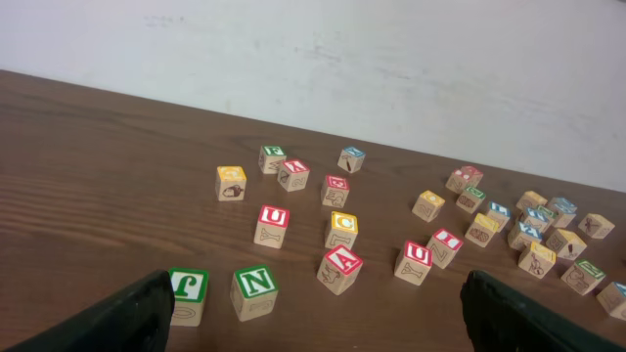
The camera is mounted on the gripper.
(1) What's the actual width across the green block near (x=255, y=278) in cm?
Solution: 2.7
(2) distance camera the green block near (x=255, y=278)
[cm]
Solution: 26.1
